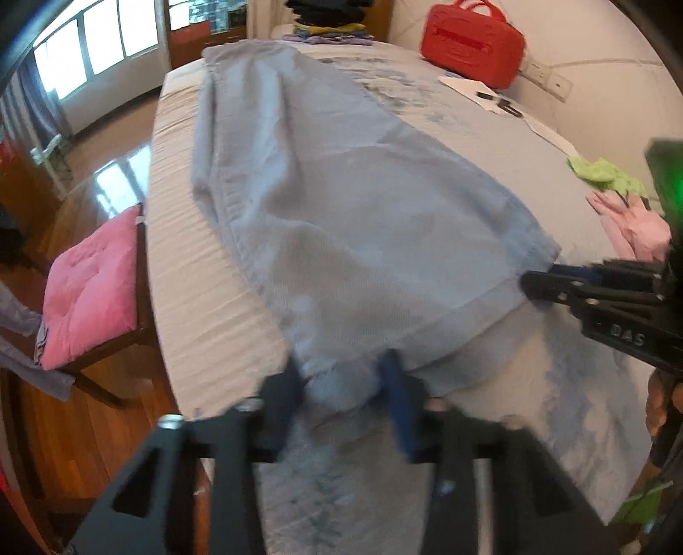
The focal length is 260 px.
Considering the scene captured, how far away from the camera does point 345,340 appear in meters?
0.116

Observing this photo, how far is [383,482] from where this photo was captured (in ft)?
0.300

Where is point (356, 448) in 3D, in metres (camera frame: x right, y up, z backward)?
(0.007, -0.071, -0.100)

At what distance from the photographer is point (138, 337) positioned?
0.432 metres

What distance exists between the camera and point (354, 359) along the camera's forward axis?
0.111 m

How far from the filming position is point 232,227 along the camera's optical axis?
0.150 meters

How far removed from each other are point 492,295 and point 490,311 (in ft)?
0.037

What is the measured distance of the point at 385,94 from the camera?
0.316 meters

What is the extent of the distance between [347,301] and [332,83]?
1.073ft

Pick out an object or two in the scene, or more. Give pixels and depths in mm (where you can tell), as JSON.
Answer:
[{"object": "pale blue garment", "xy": [324, 205], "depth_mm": 164}, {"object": "pink cushion", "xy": [91, 286]}, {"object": "red bag", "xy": [471, 43]}, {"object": "bed", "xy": [490, 141], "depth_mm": 278}]

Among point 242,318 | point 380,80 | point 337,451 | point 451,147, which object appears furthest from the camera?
point 380,80

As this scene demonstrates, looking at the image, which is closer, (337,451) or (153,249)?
(337,451)

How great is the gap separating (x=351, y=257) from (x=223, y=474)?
116 mm

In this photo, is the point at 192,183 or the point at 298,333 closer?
the point at 298,333

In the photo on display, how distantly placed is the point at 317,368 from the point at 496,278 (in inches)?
4.76

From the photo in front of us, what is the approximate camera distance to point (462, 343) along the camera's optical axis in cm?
12.4

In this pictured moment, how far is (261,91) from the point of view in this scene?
0.253 m

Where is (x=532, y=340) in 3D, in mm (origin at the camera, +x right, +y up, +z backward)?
(121, -34, -131)
